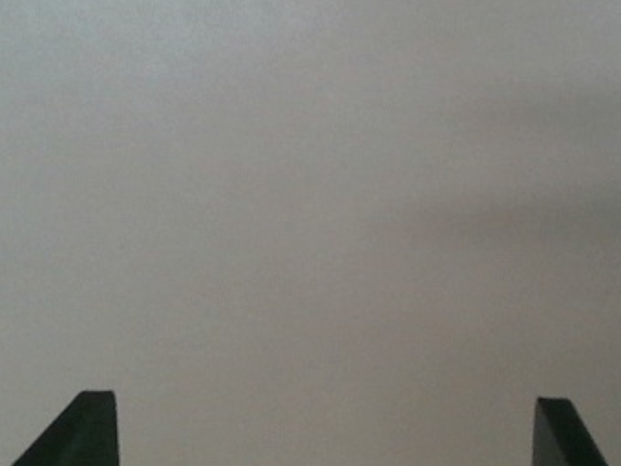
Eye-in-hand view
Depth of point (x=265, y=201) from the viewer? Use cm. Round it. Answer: 60cm
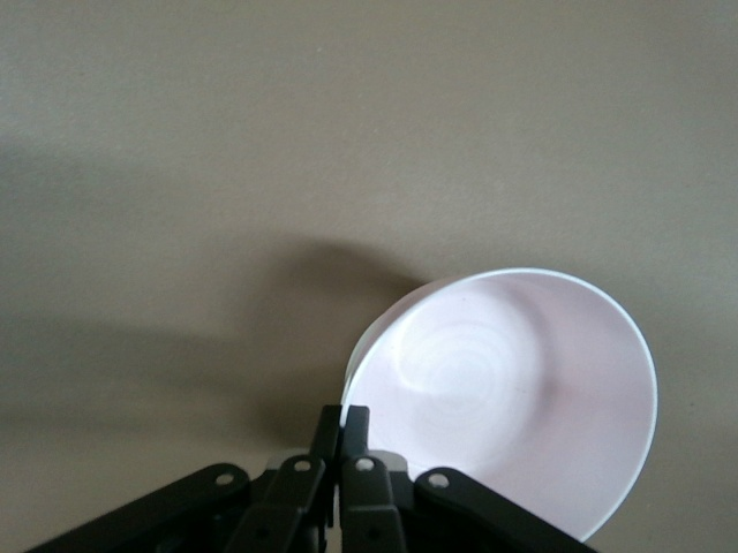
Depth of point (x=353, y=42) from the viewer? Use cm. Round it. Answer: 21cm
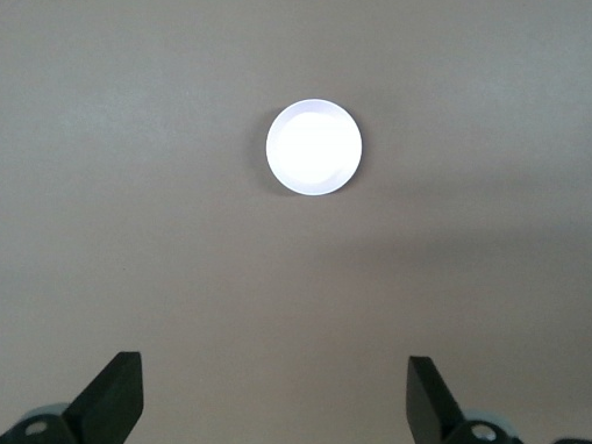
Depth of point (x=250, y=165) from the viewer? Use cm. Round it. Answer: 60cm
